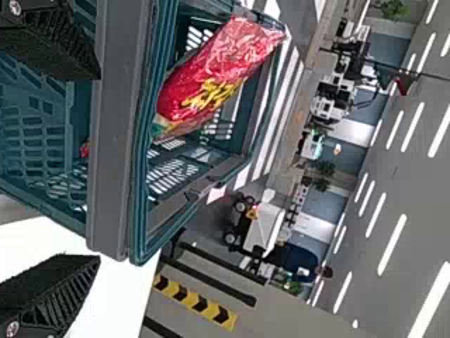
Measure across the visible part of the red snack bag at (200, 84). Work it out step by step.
Real span: about 15.9 cm
Opposite edges: (154, 136), (256, 24)
Span in pixels = sqrt((256 - 154)^2 + (136 - 24)^2) = 151 px
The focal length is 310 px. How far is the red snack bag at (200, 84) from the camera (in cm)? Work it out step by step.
Depth = focal length * real span / span in pixels = 310 * 15.9 / 151 = 32.6 cm
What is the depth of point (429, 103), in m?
6.732
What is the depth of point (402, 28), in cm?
1228.9
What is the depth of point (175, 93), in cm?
29.9
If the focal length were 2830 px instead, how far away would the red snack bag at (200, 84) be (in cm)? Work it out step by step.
Depth = focal length * real span / span in pixels = 2830 * 15.9 / 151 = 298.0 cm
